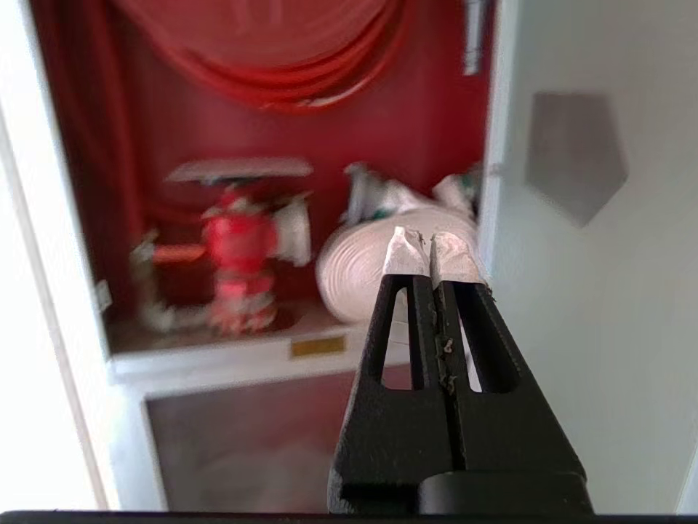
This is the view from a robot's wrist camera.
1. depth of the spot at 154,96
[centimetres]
73.4 cm
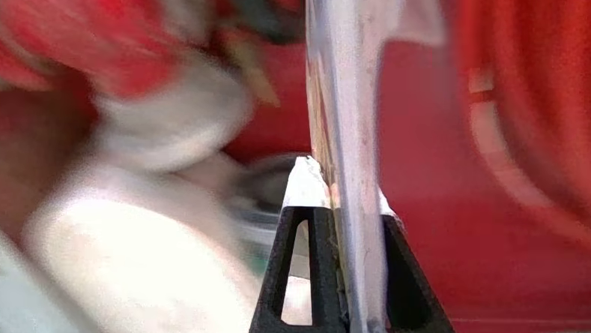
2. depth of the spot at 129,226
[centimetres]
36.9 cm
